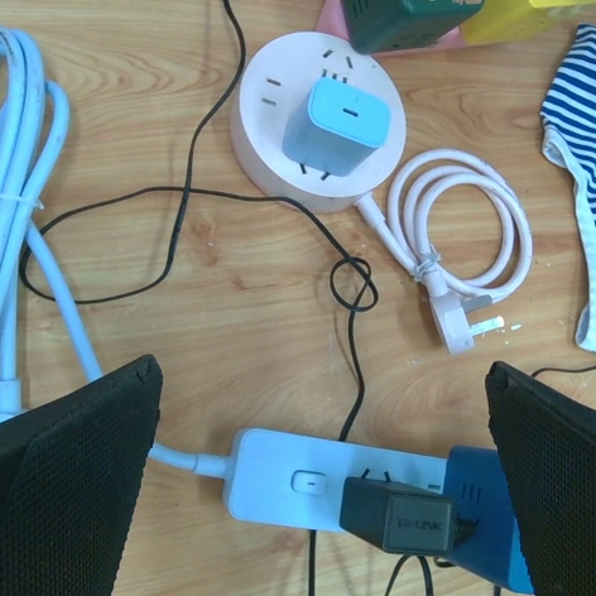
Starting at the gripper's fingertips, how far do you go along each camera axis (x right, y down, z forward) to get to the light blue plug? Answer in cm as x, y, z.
0.8, -10.0, 11.0
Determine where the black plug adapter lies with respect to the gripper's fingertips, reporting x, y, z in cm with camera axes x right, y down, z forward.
3.2, 7.3, 8.2
